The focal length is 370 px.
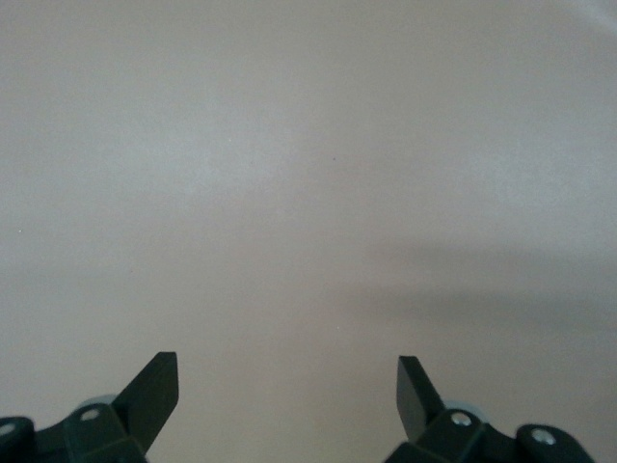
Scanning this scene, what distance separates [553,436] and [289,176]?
526 mm

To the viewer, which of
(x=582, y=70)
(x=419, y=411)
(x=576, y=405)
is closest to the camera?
(x=419, y=411)

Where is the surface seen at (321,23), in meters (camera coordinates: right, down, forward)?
(0.015, -0.326, 0.570)

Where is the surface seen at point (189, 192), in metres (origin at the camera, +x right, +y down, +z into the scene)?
(-0.196, -0.069, 0.598)

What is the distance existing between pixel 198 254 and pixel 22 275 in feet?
0.987

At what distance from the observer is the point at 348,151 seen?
1.921 ft

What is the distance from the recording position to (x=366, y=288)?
0.602 meters

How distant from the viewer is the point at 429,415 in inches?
4.52

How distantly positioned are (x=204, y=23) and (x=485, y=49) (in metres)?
0.434

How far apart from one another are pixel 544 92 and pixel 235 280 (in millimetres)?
563

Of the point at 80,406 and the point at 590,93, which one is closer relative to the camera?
the point at 590,93

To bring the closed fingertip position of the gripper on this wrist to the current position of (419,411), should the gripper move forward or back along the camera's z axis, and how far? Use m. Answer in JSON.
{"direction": "back", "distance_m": 0.045}

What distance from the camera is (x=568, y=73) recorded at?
564mm

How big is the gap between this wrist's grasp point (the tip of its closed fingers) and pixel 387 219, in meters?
0.456

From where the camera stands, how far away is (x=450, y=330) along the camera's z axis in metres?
0.602

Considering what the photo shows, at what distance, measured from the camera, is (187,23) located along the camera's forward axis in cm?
57.7

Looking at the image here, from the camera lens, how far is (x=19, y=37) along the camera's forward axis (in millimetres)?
587

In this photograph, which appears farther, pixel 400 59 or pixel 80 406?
pixel 80 406

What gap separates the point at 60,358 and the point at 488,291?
0.720 m

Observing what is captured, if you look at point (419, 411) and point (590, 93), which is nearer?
point (419, 411)

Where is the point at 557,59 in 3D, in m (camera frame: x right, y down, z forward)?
(0.374, -0.268, 0.563)

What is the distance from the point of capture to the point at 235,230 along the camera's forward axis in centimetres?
60.1

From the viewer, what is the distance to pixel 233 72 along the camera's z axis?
58.1 centimetres

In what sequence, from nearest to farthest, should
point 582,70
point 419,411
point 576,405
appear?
1. point 419,411
2. point 582,70
3. point 576,405

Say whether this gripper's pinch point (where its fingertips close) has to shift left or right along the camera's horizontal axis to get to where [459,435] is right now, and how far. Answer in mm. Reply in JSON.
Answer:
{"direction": "right", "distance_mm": 50}

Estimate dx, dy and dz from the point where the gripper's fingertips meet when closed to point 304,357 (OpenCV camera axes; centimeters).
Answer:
(-0.2, 13.8, 45.0)

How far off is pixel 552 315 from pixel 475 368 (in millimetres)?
149
